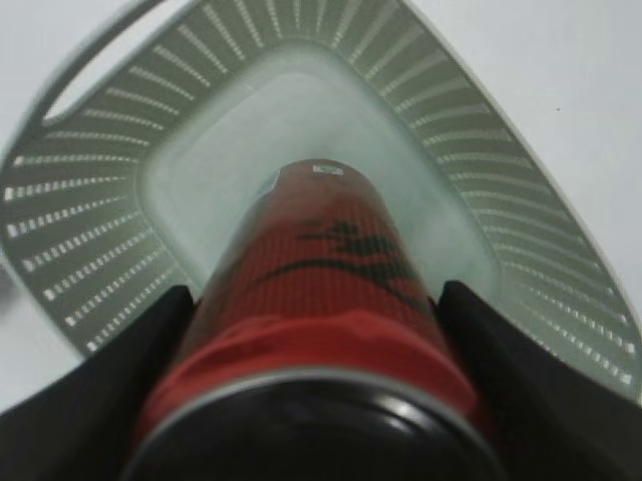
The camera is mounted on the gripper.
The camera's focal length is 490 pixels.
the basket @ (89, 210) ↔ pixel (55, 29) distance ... 0.087m.
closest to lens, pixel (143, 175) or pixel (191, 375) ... Pixel (191, 375).
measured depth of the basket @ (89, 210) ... 0.220m.
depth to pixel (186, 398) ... 0.067m.
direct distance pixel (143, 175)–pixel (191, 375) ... 0.193m.
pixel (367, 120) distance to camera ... 0.240m.
